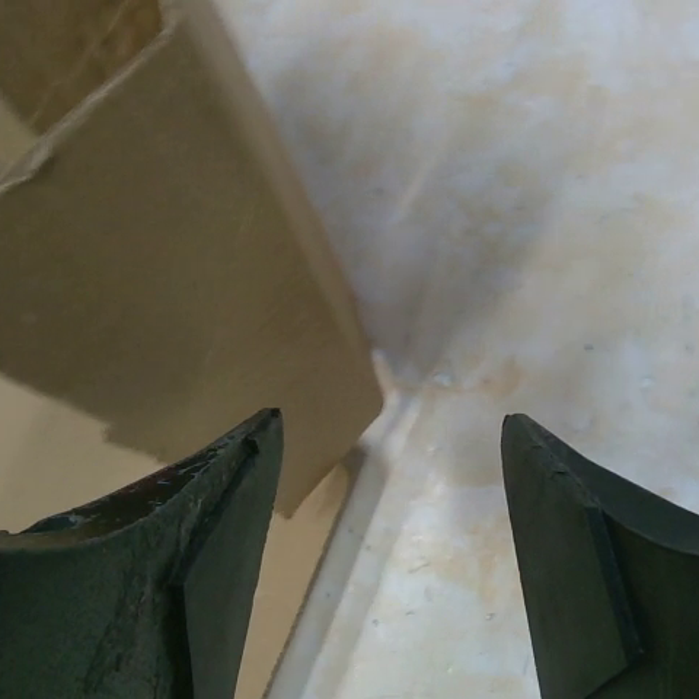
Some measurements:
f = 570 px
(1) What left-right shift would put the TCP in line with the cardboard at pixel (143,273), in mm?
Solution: left by 46 mm
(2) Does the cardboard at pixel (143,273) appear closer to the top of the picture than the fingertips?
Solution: yes
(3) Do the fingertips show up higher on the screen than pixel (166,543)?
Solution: yes
